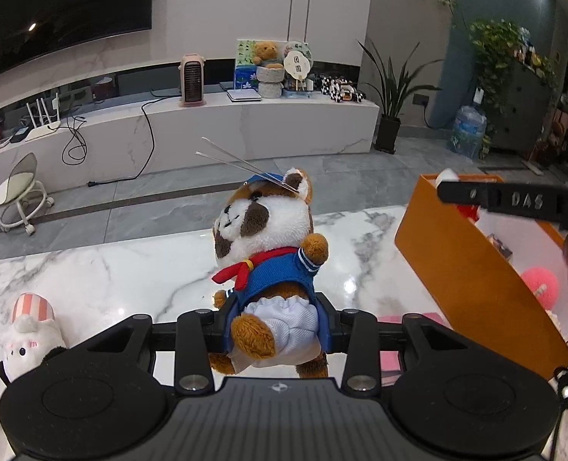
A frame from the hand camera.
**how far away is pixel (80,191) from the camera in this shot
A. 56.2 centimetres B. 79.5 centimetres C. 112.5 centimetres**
C.

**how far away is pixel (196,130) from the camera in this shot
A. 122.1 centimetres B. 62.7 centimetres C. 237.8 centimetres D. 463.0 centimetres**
A.

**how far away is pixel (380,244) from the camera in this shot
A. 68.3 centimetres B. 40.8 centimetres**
B.

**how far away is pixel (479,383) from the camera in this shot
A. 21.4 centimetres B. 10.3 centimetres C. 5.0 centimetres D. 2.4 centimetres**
C.

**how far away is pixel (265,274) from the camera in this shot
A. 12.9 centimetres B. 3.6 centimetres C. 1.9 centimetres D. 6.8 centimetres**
A.

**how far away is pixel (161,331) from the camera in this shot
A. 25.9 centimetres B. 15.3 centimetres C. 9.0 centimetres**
C.

